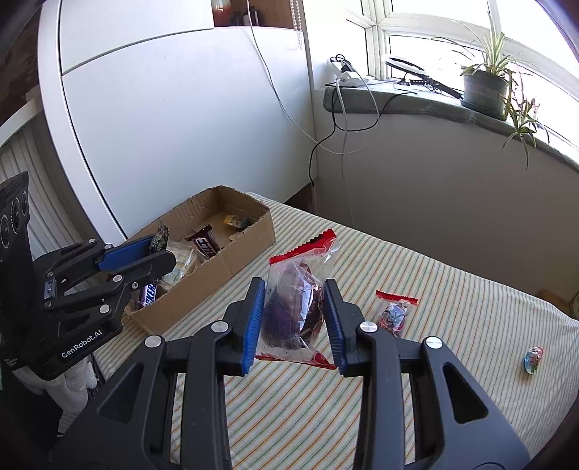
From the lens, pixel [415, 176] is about 528 millimeters away.
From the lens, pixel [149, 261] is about 133 millimeters away.
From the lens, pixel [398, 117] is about 477 millimeters away.
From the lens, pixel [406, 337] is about 213 millimeters away.
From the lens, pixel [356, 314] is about 86 millimeters away.
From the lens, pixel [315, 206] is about 839 millimeters away.
